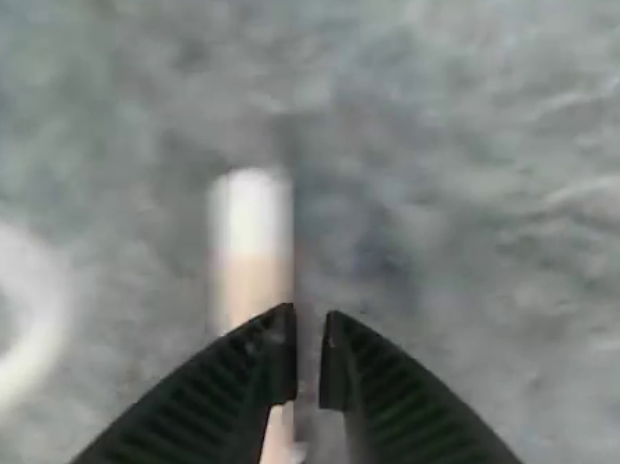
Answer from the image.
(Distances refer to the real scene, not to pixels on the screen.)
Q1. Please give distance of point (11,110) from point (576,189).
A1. I'd say 10.9cm.

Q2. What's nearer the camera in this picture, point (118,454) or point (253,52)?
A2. Point (118,454) is closest.

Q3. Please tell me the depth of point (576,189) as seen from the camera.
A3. Close to 11.6cm.

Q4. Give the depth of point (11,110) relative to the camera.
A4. Roughly 12.5cm.

